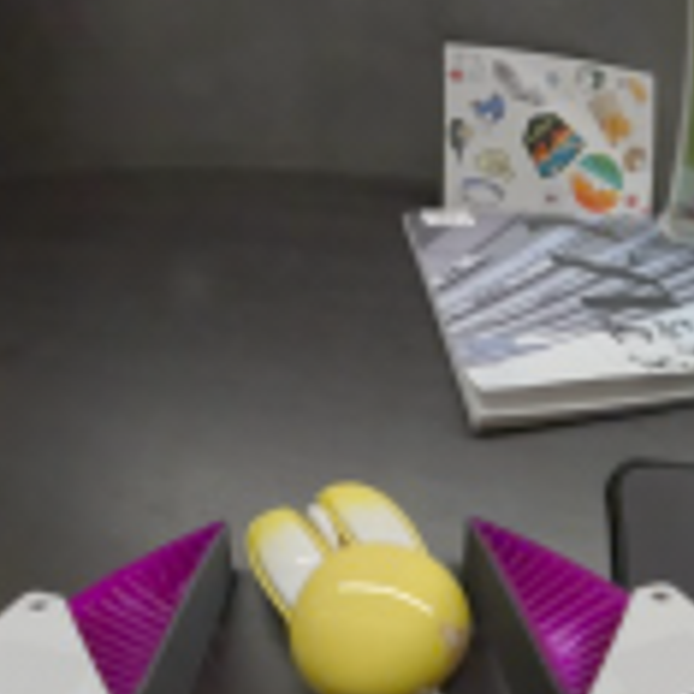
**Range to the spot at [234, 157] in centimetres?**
55 centimetres

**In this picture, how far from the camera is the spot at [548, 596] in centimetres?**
11 centimetres

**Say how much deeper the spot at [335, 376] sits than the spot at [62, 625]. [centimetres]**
20 centimetres

